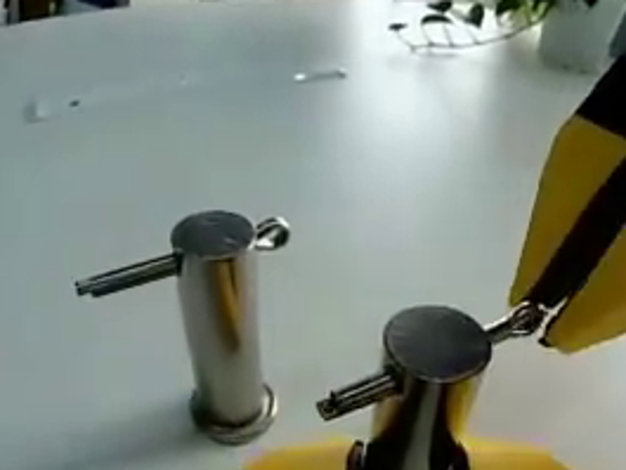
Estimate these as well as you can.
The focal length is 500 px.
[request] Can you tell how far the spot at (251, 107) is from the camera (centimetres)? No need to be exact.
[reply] Approx. 38 centimetres
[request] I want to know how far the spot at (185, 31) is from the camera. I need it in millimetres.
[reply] Approx. 636 millimetres
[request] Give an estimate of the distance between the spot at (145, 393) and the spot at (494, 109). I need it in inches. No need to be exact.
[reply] Approx. 15 inches
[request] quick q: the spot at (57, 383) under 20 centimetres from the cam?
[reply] Yep
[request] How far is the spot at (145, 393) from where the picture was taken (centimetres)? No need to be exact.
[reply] Approx. 15 centimetres
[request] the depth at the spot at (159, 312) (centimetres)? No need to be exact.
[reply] Approx. 18 centimetres
